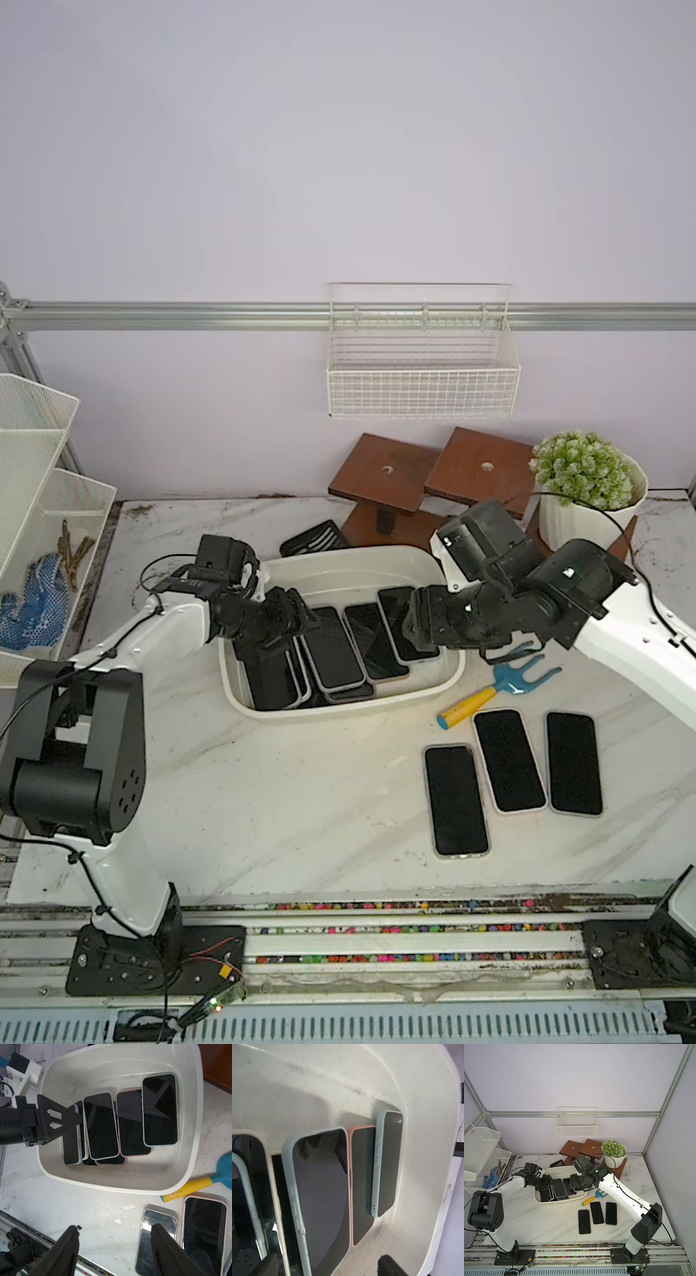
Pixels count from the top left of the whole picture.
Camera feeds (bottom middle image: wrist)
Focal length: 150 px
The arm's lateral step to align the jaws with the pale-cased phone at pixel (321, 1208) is 0.9 cm to the left.
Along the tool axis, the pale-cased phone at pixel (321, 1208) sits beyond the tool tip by 5.9 cm.
